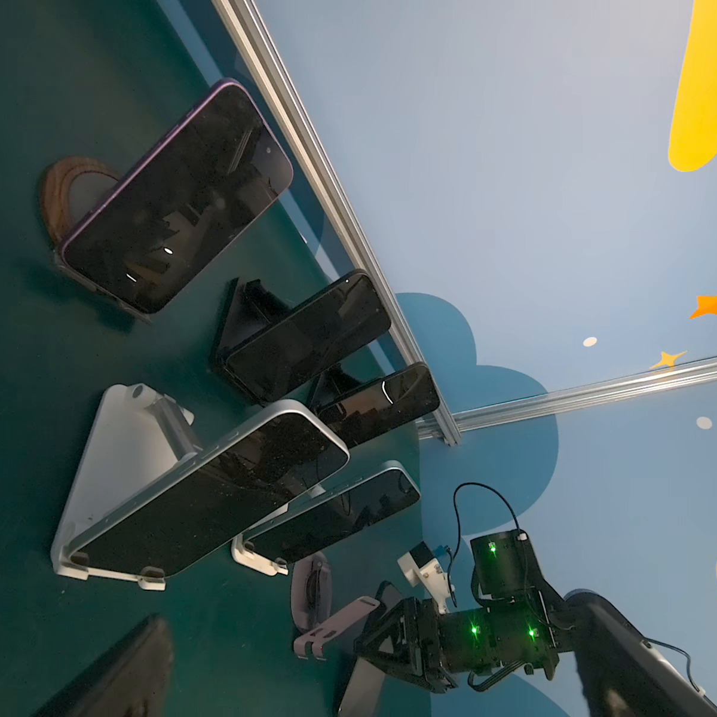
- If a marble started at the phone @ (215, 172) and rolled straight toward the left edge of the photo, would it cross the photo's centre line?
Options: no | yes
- no
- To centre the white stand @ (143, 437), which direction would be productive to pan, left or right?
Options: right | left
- left
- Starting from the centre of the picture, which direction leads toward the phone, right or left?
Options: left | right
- left
